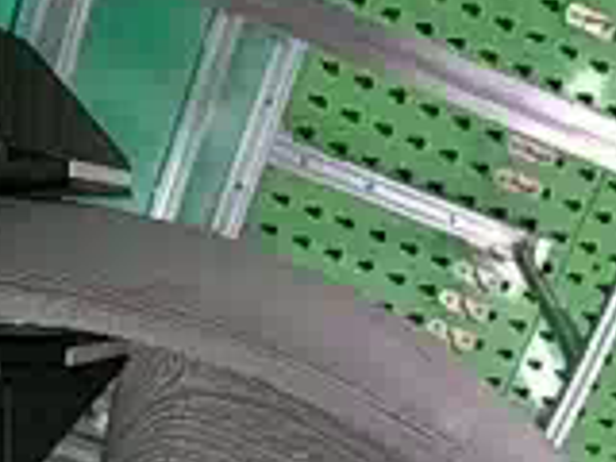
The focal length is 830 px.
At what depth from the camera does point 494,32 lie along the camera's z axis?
45.08 inches

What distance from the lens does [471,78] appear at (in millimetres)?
347

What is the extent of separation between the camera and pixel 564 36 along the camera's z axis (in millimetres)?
1136

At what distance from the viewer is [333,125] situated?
1196 mm

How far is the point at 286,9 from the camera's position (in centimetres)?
34.9

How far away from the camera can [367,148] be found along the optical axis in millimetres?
1198

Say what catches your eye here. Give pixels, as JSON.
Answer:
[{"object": "wheel", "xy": [321, 344]}]

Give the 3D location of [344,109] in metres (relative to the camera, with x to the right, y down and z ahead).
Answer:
(0.056, -0.171, 1.189)

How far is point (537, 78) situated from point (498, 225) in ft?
0.71

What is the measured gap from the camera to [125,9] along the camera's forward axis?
21.15 inches

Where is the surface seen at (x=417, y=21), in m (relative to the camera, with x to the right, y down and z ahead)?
(0.154, -0.290, 1.151)

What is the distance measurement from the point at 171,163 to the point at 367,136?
0.49 metres

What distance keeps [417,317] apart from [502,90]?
938mm

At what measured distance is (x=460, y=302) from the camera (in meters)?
1.24

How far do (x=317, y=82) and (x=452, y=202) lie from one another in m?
0.25
